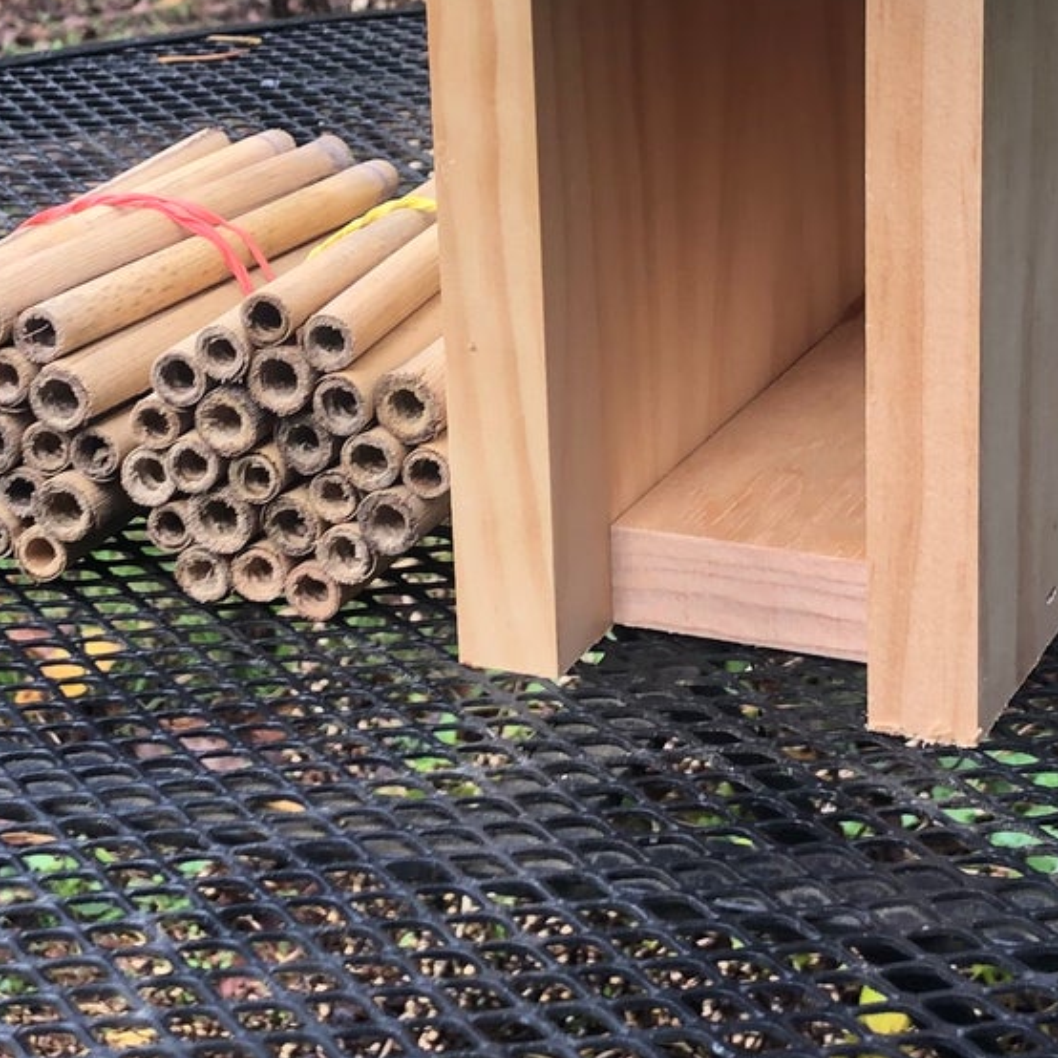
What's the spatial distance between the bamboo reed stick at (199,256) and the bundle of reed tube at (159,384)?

It comes to 5.9cm.

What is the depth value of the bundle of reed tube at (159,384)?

That's 62.7cm.

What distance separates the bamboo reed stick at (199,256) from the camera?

Roughly 68.1cm.

